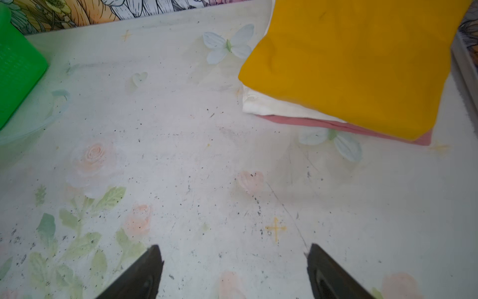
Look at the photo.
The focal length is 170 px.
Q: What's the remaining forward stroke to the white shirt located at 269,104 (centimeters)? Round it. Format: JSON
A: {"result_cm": 18}
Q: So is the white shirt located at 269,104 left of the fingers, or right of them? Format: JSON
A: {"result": "right"}
